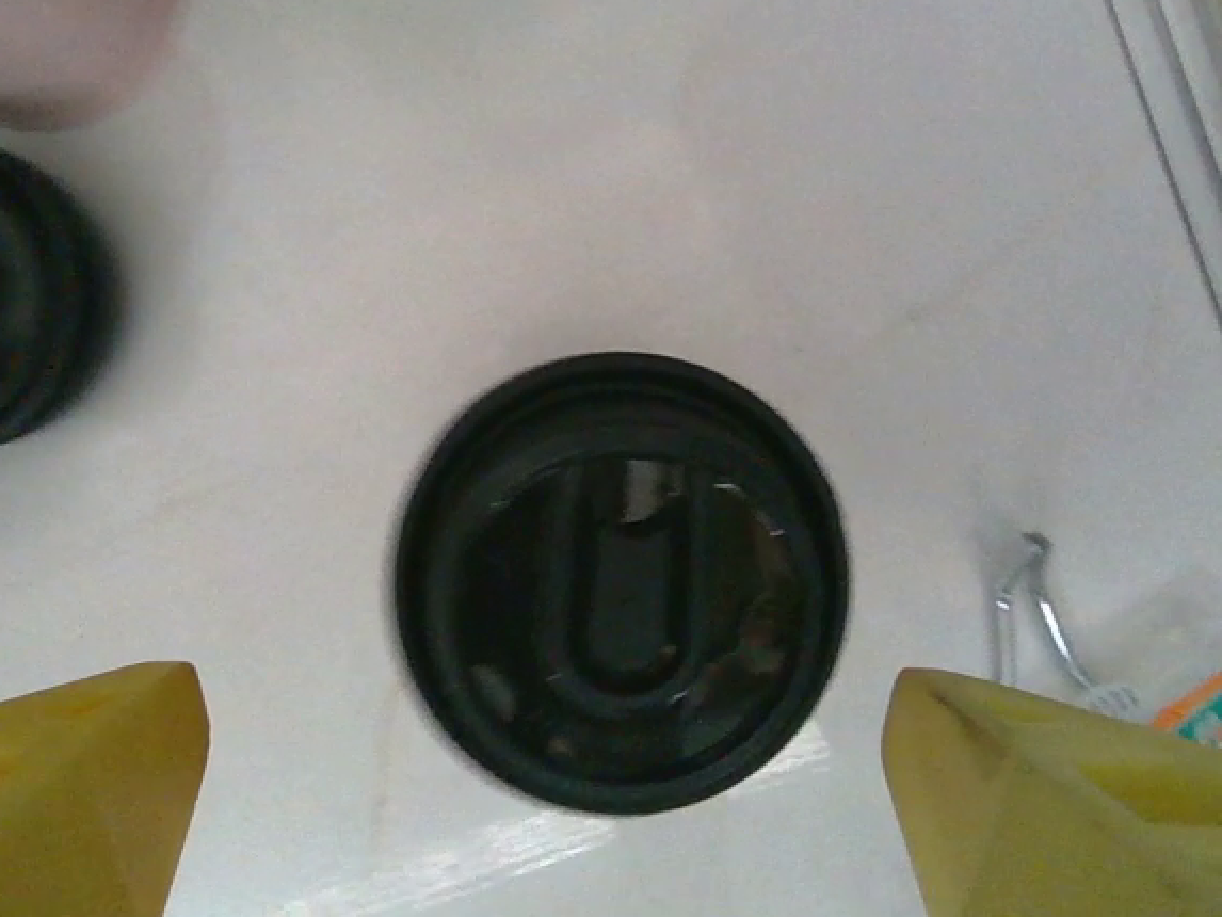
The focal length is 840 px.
How wide is the black lid, for grasping purposes? In cm, please. Use a full sentence.
=> The breadth of the black lid is about 8.4 centimeters.
How far into the scene is the black lid, counting from the camera? In cm, please. Use a full sentence.
=> From the viewpoint of this photo, the black lid is 14.4 centimeters away.
